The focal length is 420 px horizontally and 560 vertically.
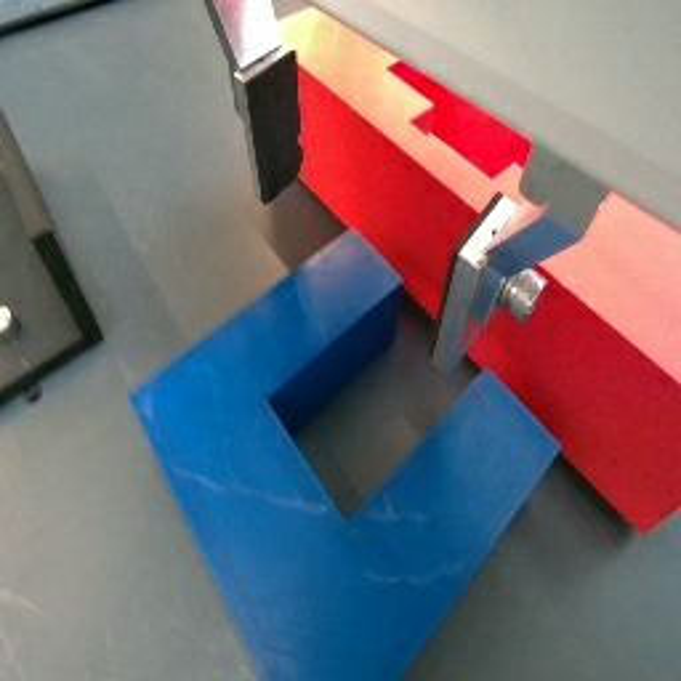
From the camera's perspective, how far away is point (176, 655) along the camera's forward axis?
12.7 centimetres

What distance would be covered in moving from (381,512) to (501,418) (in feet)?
0.154

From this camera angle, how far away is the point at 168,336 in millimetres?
185

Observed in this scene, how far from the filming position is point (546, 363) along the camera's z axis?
0.478 ft

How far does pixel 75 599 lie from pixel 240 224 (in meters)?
0.144

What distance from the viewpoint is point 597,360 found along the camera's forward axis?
0.424ft

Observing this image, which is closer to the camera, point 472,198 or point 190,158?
point 472,198

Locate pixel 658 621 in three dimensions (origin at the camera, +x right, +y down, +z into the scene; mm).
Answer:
(106, 69, 134)

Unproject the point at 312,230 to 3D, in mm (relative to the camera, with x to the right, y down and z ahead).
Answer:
(-11, -44, 220)

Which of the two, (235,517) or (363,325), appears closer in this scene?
(235,517)

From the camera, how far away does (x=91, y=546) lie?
142mm

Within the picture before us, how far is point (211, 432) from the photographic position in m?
0.130

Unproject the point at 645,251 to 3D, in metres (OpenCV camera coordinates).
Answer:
(0.104, -0.022, 0.137)

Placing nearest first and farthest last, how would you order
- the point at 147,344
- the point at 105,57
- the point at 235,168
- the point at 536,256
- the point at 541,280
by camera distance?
the point at 536,256 < the point at 541,280 < the point at 147,344 < the point at 235,168 < the point at 105,57

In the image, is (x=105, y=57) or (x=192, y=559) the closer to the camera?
(x=192, y=559)

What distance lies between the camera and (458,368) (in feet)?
0.588

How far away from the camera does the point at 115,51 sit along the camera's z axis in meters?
0.309

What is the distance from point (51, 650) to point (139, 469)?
47 mm

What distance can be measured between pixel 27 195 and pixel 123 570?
0.355 ft

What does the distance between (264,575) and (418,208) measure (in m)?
0.117

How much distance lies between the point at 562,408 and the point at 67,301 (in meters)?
0.191

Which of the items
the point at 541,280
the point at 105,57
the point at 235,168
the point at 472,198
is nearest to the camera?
the point at 541,280

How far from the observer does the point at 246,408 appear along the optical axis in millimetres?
134
